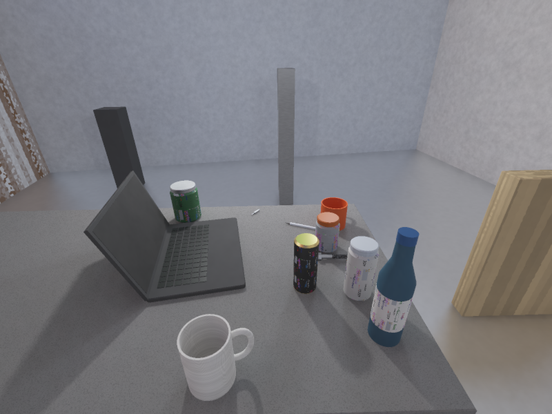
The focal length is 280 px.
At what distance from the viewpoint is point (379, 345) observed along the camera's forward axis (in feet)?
1.67

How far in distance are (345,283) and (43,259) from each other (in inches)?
31.56

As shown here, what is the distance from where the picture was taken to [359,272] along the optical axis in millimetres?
563

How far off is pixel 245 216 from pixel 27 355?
2.015 ft

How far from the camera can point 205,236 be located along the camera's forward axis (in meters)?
0.82

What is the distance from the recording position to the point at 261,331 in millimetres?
540

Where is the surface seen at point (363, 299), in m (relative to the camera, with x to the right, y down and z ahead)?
(0.190, 0.201, 0.597)

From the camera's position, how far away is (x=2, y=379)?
46.5 cm

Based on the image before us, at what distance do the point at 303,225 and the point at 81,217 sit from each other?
767mm

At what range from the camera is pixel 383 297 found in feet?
1.53

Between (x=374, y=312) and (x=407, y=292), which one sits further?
(x=374, y=312)

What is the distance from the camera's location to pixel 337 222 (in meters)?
0.72

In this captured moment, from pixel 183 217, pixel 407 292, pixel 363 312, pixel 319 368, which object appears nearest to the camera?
pixel 407 292

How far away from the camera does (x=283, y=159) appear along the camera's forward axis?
2605 millimetres

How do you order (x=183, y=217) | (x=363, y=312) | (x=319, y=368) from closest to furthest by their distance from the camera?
(x=319, y=368), (x=363, y=312), (x=183, y=217)

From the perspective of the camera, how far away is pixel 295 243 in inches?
22.69

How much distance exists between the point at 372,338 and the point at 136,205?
637 mm

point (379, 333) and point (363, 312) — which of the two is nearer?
point (379, 333)

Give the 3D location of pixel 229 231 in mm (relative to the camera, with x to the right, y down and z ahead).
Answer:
(-142, 75, 841)

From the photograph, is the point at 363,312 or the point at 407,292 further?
the point at 363,312

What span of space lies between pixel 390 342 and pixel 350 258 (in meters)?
0.16

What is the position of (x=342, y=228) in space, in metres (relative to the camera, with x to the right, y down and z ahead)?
(0.207, 0.065, 0.859)

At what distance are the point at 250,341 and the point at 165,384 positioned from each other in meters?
0.15
